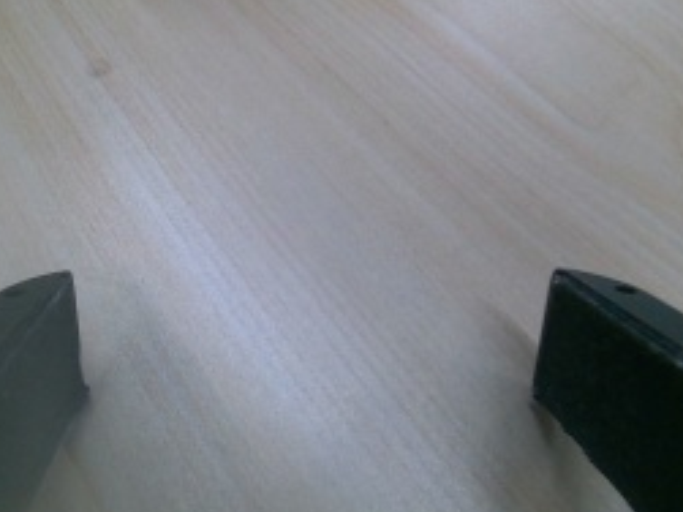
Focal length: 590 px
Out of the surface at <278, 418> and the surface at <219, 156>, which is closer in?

the surface at <278, 418>

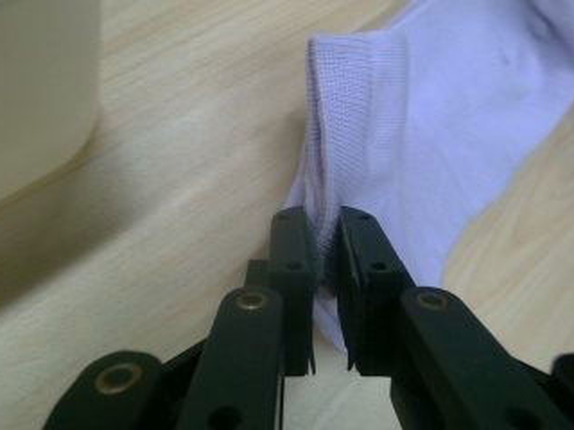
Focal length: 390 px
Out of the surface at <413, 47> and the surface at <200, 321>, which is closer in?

the surface at <200, 321>

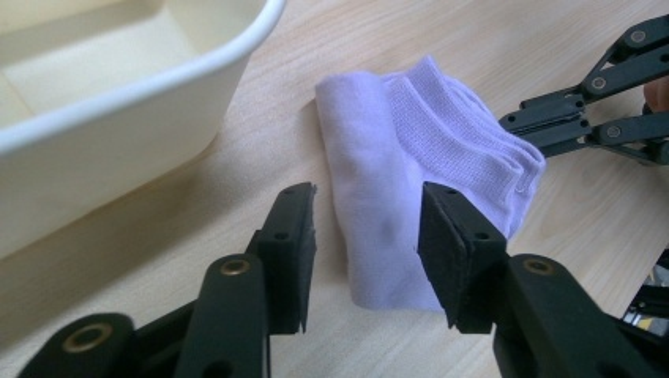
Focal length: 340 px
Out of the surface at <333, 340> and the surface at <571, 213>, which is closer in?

the surface at <333, 340>

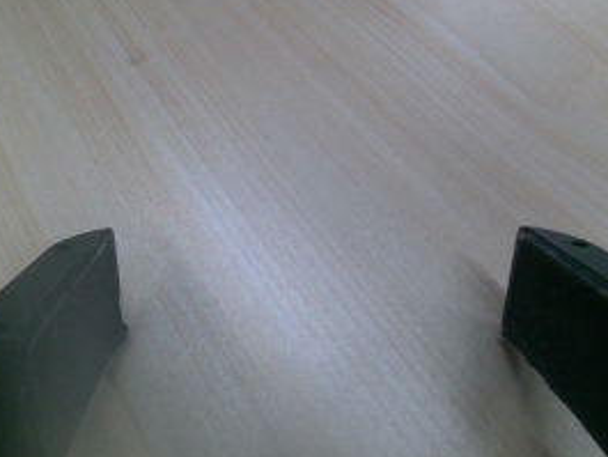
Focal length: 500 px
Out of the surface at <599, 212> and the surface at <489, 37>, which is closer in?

the surface at <599, 212>

